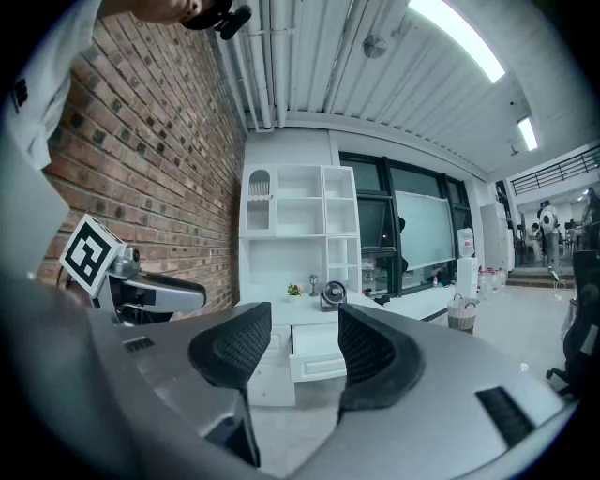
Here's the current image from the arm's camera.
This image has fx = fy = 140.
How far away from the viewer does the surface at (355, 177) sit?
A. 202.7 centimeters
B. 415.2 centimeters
A.
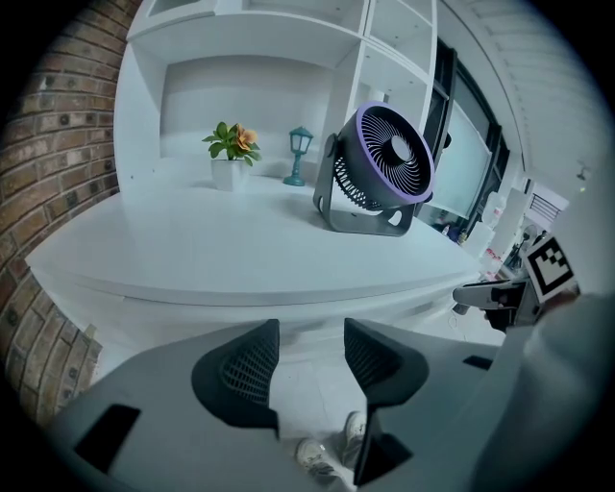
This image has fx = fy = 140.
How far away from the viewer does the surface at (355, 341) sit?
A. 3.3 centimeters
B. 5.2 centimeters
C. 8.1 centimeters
C.
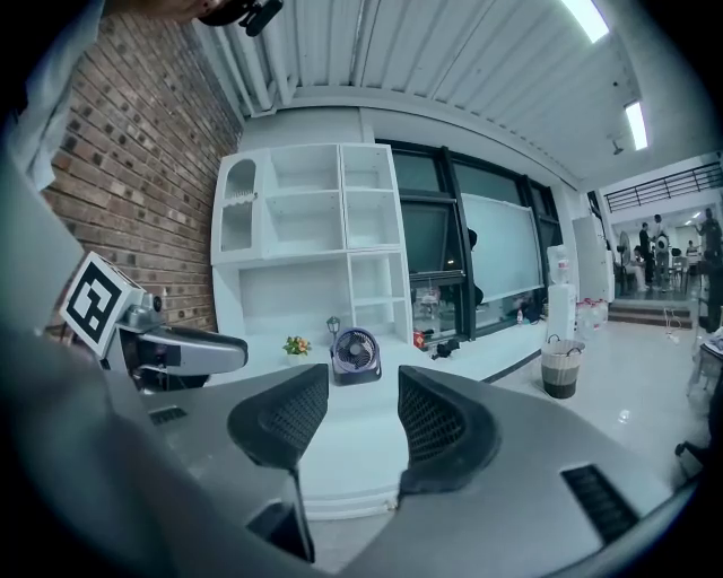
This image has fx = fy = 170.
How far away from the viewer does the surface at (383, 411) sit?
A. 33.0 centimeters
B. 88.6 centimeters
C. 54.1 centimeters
C.
